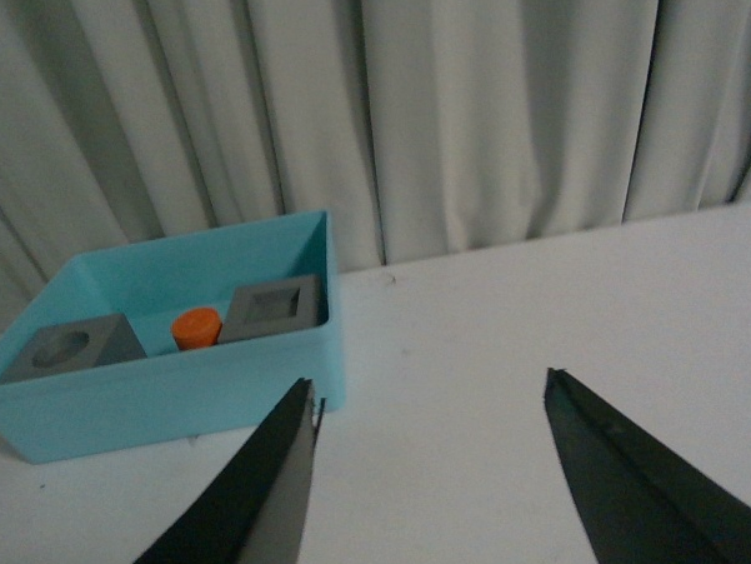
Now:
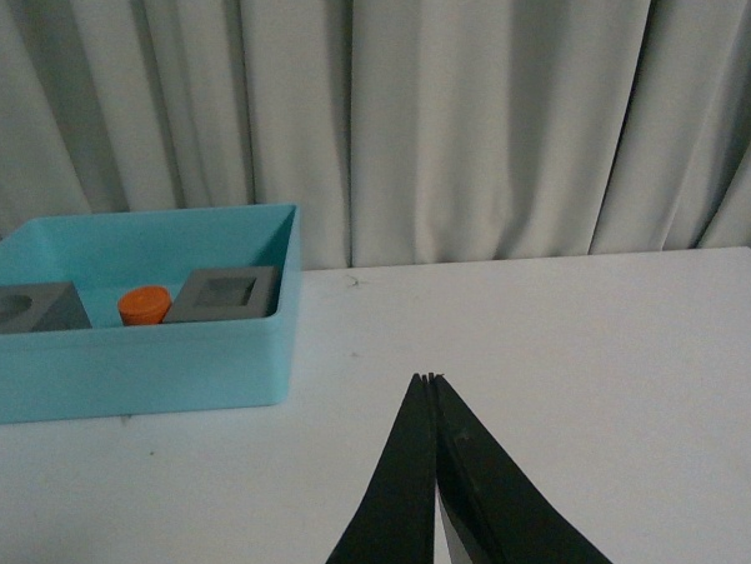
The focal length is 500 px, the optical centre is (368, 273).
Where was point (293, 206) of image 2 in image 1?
[323, 212]
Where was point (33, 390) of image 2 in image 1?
[103, 422]
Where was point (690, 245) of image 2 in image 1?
[726, 200]
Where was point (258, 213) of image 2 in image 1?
[290, 223]
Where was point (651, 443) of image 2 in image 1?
[718, 408]
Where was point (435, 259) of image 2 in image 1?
[468, 246]
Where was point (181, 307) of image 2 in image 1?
[232, 325]
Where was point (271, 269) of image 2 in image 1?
[313, 278]
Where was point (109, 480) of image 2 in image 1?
[188, 501]
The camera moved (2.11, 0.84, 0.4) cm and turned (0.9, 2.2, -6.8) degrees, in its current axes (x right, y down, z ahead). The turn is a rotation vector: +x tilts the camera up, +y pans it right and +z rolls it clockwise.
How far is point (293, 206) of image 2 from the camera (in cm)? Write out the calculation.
Match in image 1: (323, 212)
Lens distortion: small
With the camera's turn undone = (323, 212) rotated by (-0.9, -2.2, 6.8) degrees = (311, 214)
Disparity in x = 311 - 293 = 18 px
Pixels from centre = 311 - 368 = -57 px
Depth = (focal length * move right - pixels from centre * move ahead) / disparity = (500 * 2.11 - (-57) * 0.4) / 18 = (1055 - (-22.8)) / 18 = 1077.8 / 18 = 59.9 cm
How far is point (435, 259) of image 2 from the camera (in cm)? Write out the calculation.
Match in image 1: (468, 246)
Lens distortion: small
With the camera's turn undone = (468, 246) rotated by (-0.9, -2.2, 6.8) degrees = (450, 265)
Disparity in x = 450 - 435 = 15 px
Pixels from centre = 450 - 368 = 82 px
Depth = (focal length * move right - pixels from centre * move ahead) / disparity = (500 * 2.11 - 82 * 0.4) / 15 = (1055 - 32.8) / 15 = 1022.2 / 15 = 68.1 cm
